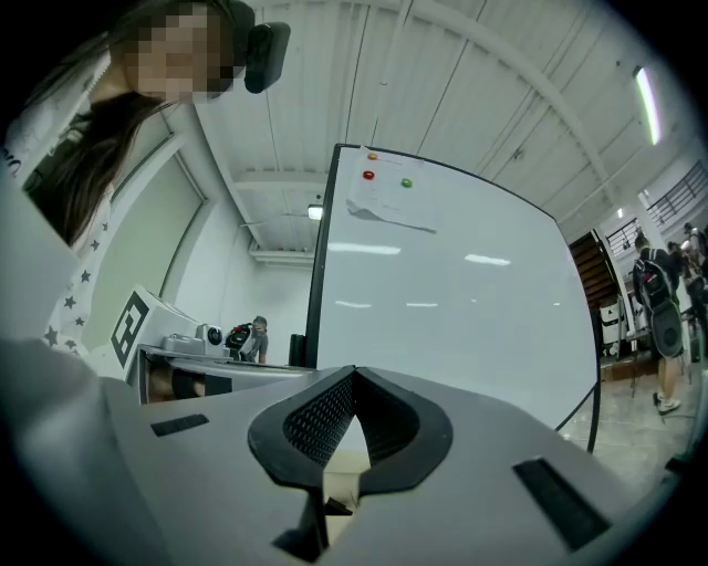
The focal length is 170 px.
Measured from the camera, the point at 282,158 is 1.30 metres away.
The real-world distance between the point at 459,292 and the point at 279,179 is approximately 1.75 metres.
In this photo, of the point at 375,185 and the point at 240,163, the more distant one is the point at 240,163.
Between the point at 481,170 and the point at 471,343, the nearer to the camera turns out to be the point at 471,343.
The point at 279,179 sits 1.39 metres from the camera.
